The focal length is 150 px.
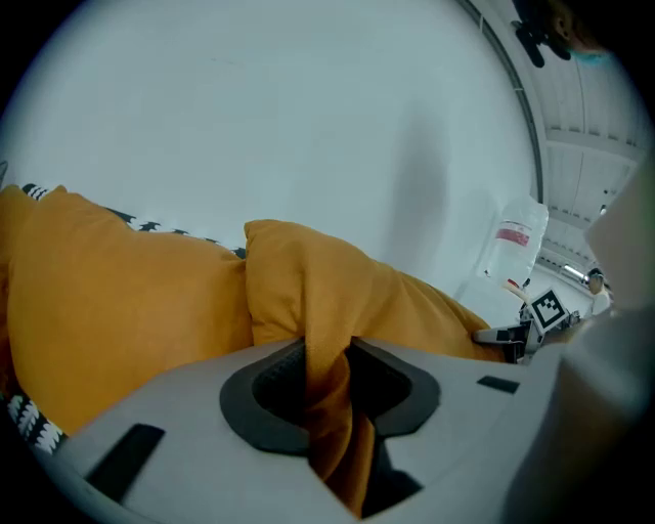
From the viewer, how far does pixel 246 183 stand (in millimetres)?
246

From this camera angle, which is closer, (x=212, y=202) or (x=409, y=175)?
(x=212, y=202)

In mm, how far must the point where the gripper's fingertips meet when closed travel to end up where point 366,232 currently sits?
289

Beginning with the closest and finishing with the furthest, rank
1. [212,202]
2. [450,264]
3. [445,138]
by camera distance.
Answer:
[212,202] < [445,138] < [450,264]

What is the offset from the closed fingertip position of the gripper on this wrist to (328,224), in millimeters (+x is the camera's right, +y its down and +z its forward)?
(-7, -127, 214)

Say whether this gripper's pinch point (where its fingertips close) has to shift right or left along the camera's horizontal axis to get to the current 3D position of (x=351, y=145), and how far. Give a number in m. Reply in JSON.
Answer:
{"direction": "right", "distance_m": 0.043}

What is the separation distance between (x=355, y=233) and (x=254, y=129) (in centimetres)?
29.9

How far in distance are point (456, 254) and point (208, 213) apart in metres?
0.823

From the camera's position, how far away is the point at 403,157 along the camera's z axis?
31.8cm

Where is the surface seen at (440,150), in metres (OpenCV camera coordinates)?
(0.340, -0.325, 0.342)

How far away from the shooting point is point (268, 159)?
9.56 inches

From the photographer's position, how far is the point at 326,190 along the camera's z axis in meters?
0.297

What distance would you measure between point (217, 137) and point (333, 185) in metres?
0.242

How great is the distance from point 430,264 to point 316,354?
543 millimetres

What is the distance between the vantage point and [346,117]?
0.250 meters

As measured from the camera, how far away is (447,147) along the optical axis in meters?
0.344

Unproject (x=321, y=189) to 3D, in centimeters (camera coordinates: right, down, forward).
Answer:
(-1.1, -14.0, 29.4)

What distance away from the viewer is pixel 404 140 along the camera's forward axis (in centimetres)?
30.2

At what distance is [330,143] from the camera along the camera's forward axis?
264mm

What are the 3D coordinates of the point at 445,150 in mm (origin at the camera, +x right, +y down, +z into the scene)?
(367, -336, 346)

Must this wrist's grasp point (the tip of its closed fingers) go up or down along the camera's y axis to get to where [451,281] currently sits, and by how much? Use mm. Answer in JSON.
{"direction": "down", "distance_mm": 52}

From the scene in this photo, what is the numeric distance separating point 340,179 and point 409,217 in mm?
225

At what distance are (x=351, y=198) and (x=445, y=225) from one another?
38.1 centimetres

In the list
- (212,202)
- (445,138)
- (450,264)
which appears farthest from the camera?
(450,264)

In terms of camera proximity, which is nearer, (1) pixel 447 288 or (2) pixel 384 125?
(2) pixel 384 125

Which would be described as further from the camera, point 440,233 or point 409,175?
point 440,233

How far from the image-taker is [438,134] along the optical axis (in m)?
0.320
